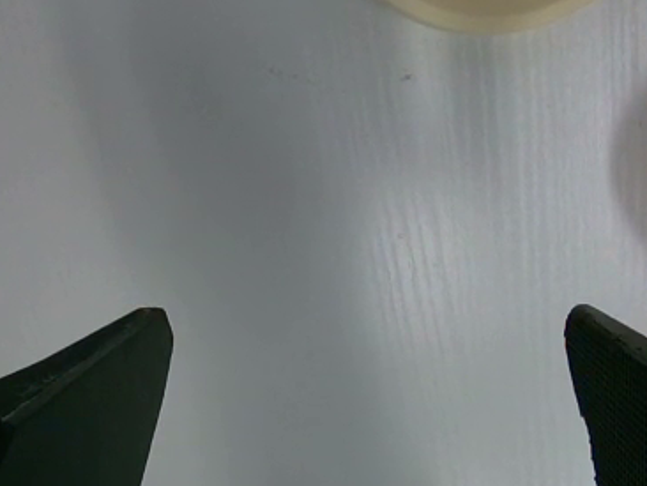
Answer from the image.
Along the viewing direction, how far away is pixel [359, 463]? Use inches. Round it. 12 in
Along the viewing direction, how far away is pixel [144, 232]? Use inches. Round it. 10 in
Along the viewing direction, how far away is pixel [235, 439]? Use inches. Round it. 11 in
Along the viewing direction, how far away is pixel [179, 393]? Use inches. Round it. 11 in
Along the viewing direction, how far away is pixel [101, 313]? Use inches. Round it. 11 in
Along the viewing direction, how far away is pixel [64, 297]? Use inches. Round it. 11 in
